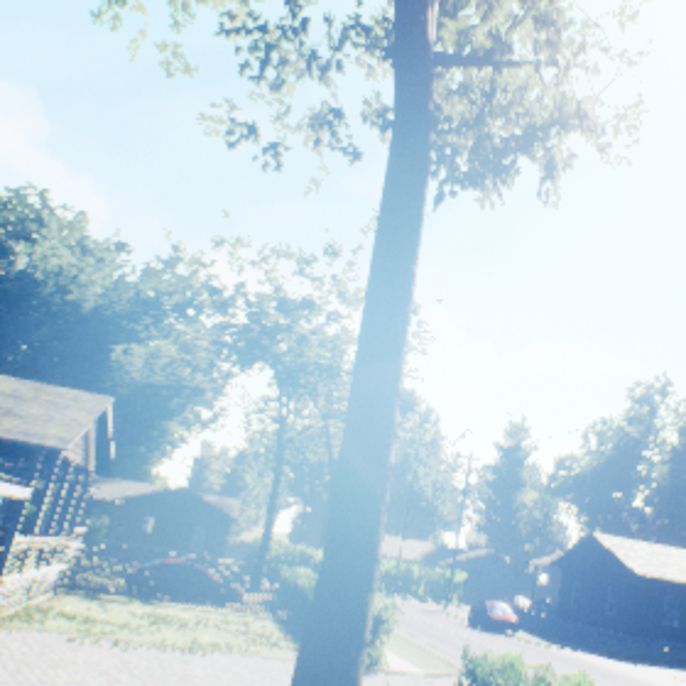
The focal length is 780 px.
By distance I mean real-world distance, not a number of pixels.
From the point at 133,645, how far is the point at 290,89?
1449 centimetres

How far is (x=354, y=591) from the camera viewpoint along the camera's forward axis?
8.48 meters

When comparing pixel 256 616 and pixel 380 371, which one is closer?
pixel 380 371

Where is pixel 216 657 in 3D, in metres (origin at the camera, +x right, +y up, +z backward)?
(-2.96, -8.07, -21.48)

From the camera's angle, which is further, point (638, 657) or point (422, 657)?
point (638, 657)

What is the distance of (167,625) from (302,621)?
7432 mm

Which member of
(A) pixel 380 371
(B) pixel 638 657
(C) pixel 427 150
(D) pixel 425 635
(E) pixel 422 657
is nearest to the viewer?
(A) pixel 380 371

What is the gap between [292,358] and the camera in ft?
195

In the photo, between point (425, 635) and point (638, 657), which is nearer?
point (425, 635)

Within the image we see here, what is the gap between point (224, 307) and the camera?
52.2m

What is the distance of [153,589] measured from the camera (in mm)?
33917

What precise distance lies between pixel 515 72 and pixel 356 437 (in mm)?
7640

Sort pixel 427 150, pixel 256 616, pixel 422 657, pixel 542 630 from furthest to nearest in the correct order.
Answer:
pixel 542 630, pixel 256 616, pixel 422 657, pixel 427 150

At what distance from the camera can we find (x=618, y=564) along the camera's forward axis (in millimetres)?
45764

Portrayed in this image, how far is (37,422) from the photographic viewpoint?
2397 centimetres

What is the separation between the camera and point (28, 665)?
1726 centimetres

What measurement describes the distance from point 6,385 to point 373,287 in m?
20.5

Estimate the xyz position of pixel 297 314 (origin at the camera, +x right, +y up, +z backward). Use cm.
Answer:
(-241, 190, -5295)

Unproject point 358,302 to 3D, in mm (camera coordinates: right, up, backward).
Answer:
(1494, 2645, -51174)

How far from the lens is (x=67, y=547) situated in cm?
3177

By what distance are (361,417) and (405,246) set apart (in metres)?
2.10

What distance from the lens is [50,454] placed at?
26.6m

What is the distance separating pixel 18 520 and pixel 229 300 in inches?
1182
